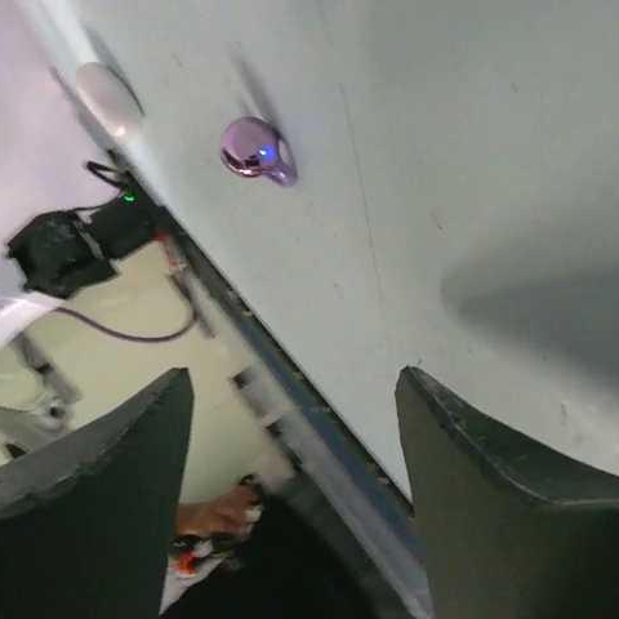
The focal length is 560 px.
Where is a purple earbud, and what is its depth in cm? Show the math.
Position in the image: (253, 160)
Edge pixels: (254, 176), (268, 123)
Size in pixels = √((268 − 254)² + (176 − 123)²) = 55 px
True size ≈ 1.7 cm
Distance = focal length × true size / size in pixels = 560 × 1.7 / 55 = 17.3 cm
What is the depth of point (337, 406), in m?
0.37
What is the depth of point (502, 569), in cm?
7.2
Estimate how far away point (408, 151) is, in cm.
11.4
